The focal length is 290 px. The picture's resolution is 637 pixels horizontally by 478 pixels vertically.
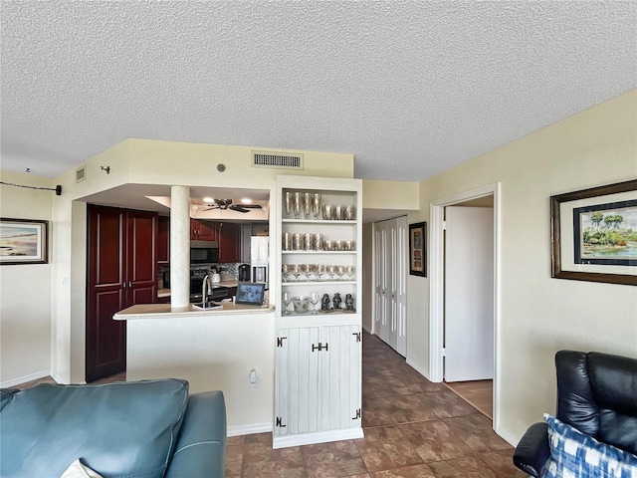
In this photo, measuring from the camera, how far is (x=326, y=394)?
243 centimetres

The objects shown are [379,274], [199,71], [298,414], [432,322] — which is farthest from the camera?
[379,274]

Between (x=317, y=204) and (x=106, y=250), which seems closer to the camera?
(x=317, y=204)

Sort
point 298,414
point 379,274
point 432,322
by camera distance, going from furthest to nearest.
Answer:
1. point 379,274
2. point 432,322
3. point 298,414

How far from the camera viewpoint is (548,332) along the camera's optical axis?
2066 mm

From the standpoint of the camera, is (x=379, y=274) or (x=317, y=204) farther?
(x=379, y=274)

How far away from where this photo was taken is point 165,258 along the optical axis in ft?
14.3

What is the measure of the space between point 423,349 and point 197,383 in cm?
263

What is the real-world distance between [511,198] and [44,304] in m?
5.14

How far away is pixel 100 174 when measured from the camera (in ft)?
8.82

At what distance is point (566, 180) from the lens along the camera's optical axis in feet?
6.40

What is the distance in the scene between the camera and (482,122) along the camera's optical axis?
6.70 feet

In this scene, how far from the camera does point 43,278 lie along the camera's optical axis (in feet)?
11.4

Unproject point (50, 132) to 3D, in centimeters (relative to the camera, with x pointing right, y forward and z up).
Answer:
(-204, 221, 81)

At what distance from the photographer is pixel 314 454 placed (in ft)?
7.31

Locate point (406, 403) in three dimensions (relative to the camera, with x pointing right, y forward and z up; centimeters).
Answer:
(90, 295, -168)

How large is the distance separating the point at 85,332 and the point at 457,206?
181 inches

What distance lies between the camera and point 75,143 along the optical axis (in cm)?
243

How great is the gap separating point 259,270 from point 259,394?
2.20 meters

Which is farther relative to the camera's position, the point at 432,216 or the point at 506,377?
the point at 432,216

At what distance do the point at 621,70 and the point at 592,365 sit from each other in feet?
4.81

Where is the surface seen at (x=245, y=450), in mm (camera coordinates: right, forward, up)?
(-573, 2270, -1656)

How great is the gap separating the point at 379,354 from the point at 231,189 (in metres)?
3.29
